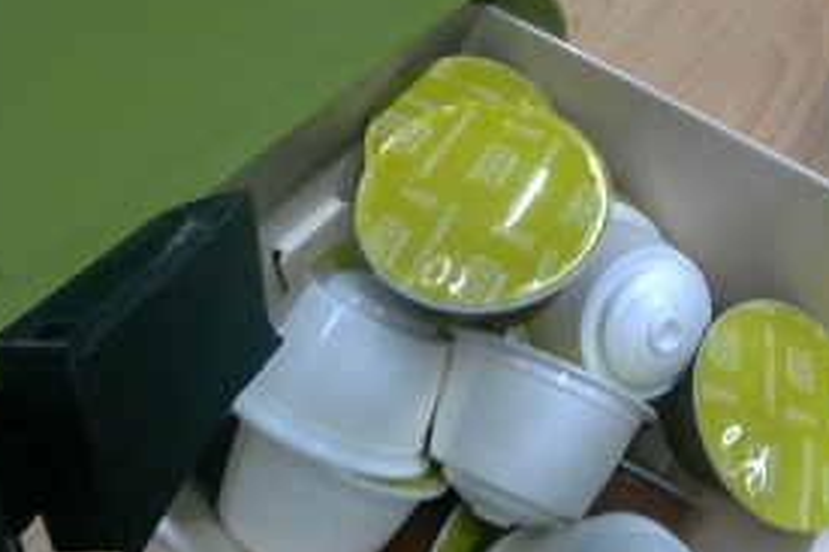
how wide would u say the yellow-green foil lid seen at (486,206) is
Use cm. Number only. Answer: 5
Pick the farther one: the yellow-green foil lid seen at (486,206) or the open white box seen at (764,194). Answer: open white box
I'd like the distance from the camera to the green lid seen at (116,79). Use cm. Number only. Answer: 14
